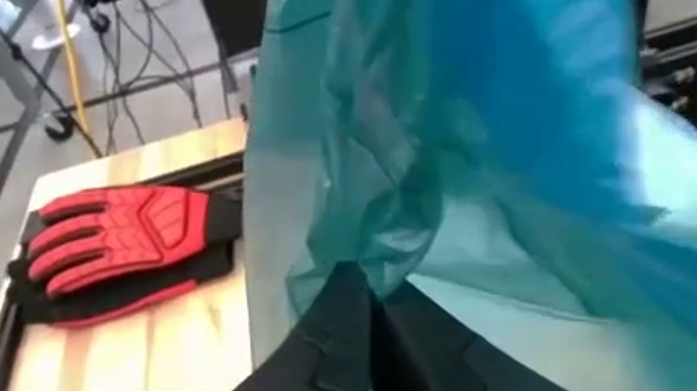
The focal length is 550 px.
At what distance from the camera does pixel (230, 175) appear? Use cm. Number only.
67.5
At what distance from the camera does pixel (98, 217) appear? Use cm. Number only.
57.0
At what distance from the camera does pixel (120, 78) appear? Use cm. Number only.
263.8
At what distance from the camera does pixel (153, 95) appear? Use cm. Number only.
247.4
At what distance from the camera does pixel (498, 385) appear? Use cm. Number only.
6.1
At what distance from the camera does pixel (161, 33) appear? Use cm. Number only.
294.4
